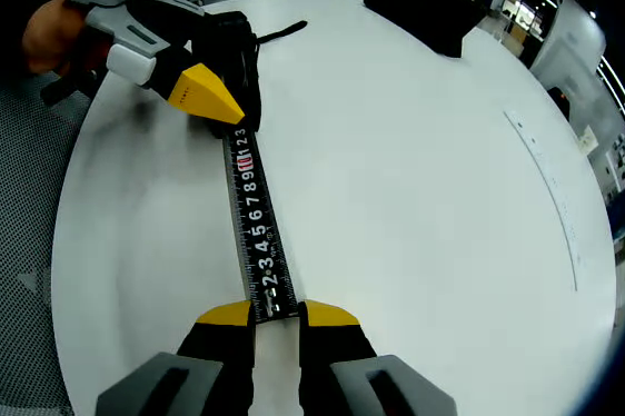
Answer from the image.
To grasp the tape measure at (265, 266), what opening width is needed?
About 2.2 cm across.
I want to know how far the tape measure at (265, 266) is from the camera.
Roughly 11.4 cm.
